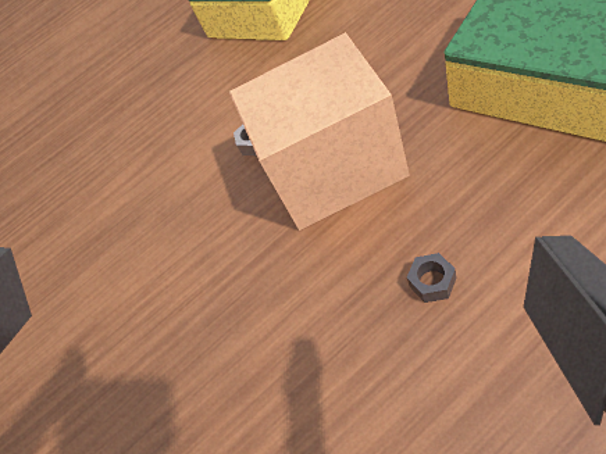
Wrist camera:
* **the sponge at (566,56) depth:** 25cm.
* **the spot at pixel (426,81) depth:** 33cm.
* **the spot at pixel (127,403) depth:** 27cm.
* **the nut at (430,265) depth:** 25cm.
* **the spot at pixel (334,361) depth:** 25cm.
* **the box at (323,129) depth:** 24cm.
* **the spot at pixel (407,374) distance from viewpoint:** 24cm.
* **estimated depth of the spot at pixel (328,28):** 38cm.
